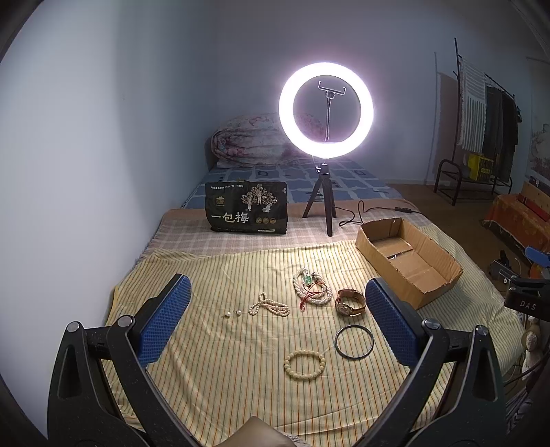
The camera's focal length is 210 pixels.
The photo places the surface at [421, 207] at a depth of 1.5 m.
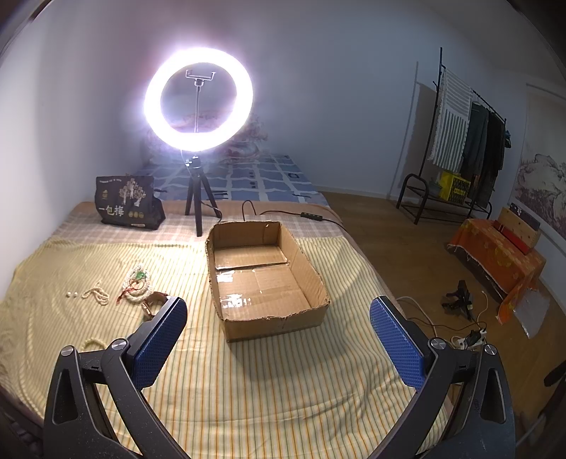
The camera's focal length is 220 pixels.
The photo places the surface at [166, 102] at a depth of 0.4 m.
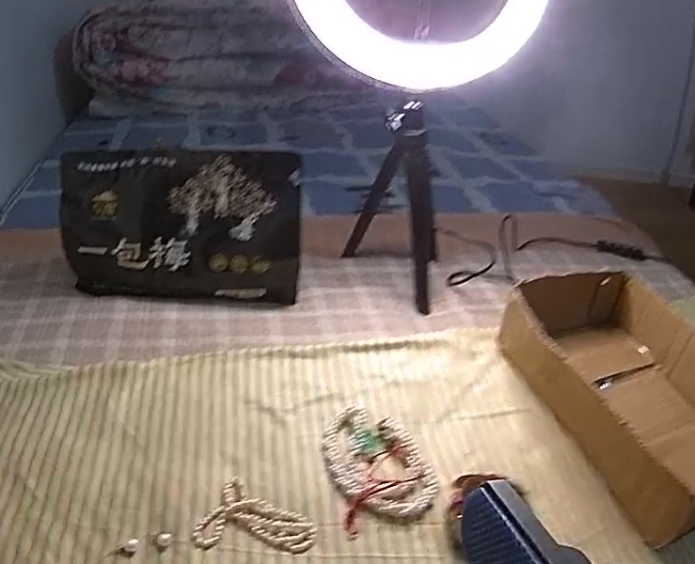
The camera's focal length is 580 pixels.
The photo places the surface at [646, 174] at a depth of 2.1 m.
